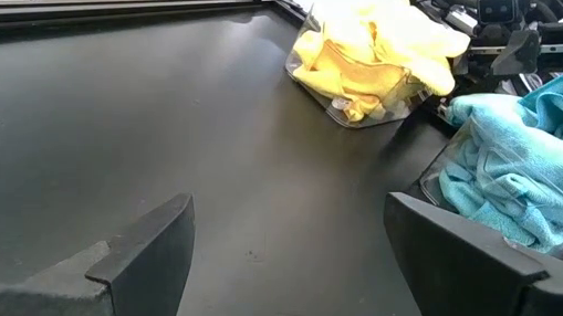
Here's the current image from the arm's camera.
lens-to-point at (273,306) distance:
24 centimeters.
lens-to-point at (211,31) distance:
52 centimeters.
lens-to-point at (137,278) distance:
7 centimeters.
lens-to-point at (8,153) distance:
22 centimeters.
